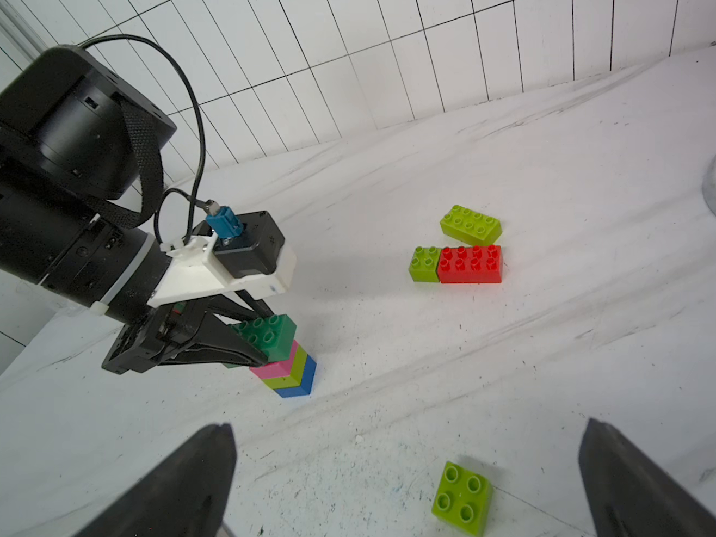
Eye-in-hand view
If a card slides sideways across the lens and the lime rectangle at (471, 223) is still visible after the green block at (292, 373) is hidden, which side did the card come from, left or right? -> left
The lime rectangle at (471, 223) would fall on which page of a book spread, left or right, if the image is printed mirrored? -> left
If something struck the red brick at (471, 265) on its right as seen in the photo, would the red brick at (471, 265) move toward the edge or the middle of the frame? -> the middle
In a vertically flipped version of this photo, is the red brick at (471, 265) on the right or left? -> right
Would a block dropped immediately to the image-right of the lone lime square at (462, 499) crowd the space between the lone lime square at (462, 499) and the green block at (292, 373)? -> no
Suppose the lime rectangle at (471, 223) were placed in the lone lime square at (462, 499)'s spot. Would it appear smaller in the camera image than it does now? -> no
